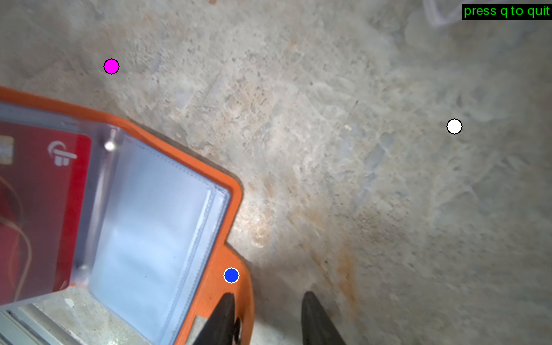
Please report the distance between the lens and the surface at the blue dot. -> 0.100 meters
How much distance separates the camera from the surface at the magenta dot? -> 0.106 meters
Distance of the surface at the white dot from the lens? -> 0.078 meters
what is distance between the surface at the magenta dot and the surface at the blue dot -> 0.116 meters
